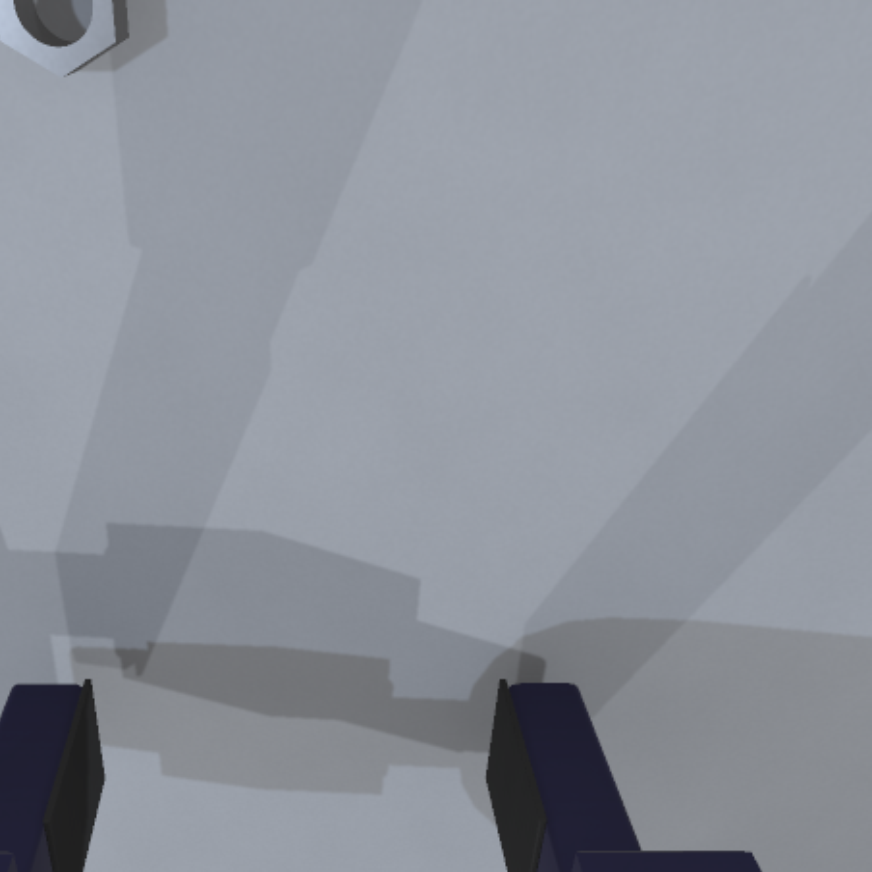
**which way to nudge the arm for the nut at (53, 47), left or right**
Left.

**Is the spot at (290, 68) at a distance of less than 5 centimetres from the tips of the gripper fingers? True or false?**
False.

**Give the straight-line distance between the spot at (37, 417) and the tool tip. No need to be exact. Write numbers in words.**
Six centimetres.

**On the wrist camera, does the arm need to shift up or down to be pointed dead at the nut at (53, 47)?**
Up.

